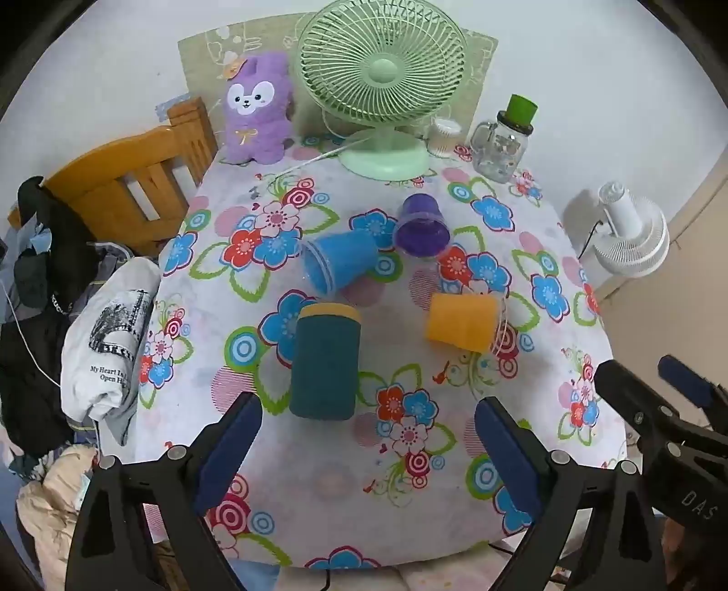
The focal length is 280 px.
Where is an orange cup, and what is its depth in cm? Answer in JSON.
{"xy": [462, 321], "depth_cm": 28.2}
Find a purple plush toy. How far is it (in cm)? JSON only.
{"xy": [259, 108], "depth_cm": 35.8}
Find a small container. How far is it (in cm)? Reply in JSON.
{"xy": [444, 136], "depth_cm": 45.6}
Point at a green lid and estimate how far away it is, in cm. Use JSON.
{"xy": [521, 111], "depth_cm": 33.6}
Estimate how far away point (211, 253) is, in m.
0.36
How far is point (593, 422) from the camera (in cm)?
29.1
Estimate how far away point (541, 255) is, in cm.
40.8
